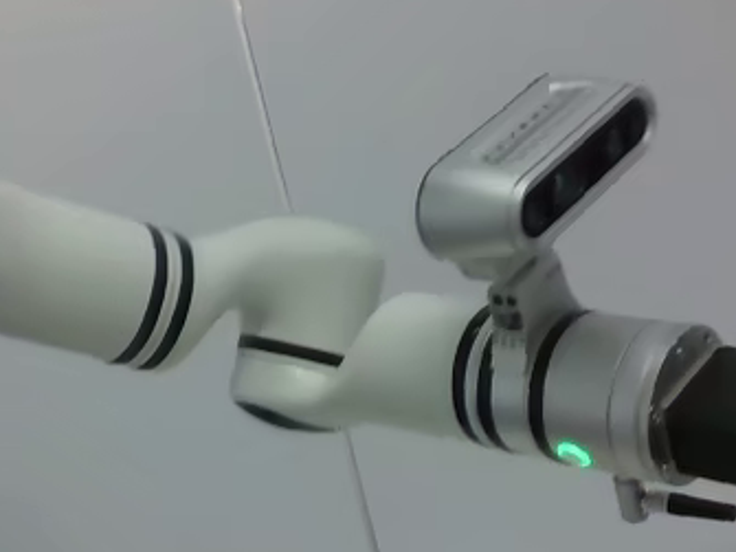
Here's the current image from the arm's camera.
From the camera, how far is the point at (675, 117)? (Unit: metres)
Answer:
0.869 metres
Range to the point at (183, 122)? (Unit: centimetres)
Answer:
83.7 centimetres
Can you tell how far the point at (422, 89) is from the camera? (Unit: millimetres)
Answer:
852 millimetres
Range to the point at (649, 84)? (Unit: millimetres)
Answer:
867 millimetres
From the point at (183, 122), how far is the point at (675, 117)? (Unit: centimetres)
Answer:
31.3 centimetres
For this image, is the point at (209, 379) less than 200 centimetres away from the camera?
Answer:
yes
